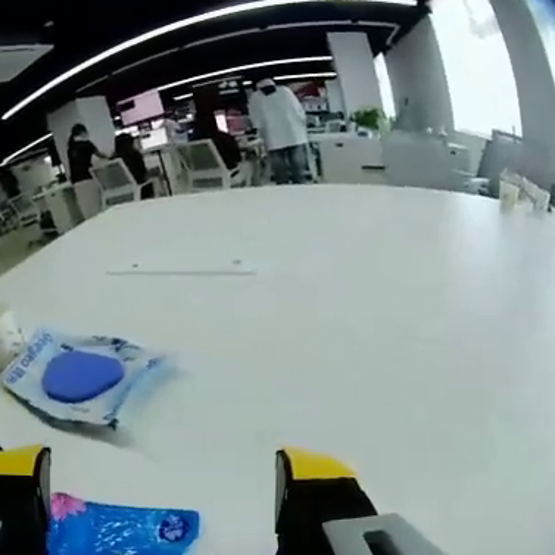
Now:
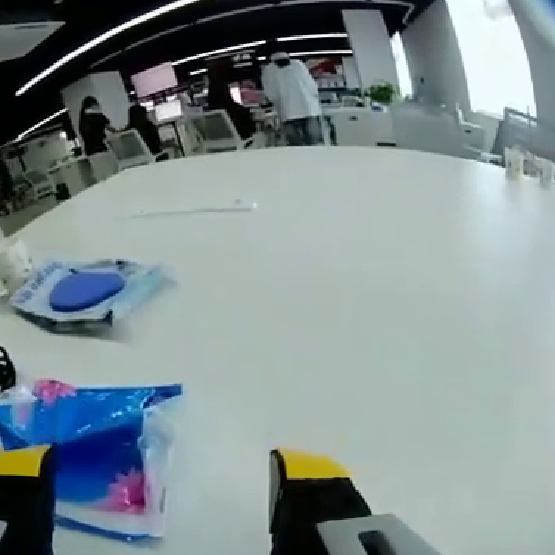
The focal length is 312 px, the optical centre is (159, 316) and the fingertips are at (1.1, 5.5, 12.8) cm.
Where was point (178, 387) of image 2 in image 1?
[196, 515]
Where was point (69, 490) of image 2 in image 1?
out of view
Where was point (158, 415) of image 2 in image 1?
out of view
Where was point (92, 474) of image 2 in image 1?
out of view
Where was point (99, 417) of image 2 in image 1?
[118, 549]
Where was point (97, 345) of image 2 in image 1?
[100, 448]
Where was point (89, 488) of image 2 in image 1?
out of view
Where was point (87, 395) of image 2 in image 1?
[96, 510]
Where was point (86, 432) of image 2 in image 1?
out of view
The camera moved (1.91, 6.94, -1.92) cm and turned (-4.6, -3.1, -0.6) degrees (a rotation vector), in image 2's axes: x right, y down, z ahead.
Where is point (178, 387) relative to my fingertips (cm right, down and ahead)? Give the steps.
Match in image 1: (196, 515)
Lens distortion: too large to triangulate
Estimated depth ≈ 19.9 cm
Right of the camera = (x − centre x) × depth / focal length = (178 − 159) × 19.9 / 312 = 1.2 cm
Down from the camera = (y − centre y) × depth / focal length = (387 − 316) × 19.9 / 312 = 4.5 cm
From the fingertips = (right, down, depth) − fingertips = (1.2, 4.5, 19.9) − (1.1, 5.5, 12.8) = (0.1, -1.0, 7.1) cm
If I closed now, would that point be between the fingertips? no
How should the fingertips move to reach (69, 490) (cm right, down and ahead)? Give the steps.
Match in image 1: out of view, so can't triangulate
Estimated depth ≈ 16.3 cm
Right of the camera ≈ -5.5 cm
Down from the camera ≈ 10.6 cm
From the fingertips = (right, down, depth) − fingertips = (-5.5, 10.6, 16.3) − (1.1, 5.5, 12.8) = (-6.6, 5.1, 3.5) cm
If I closed now, would that point be between the fingertips? no
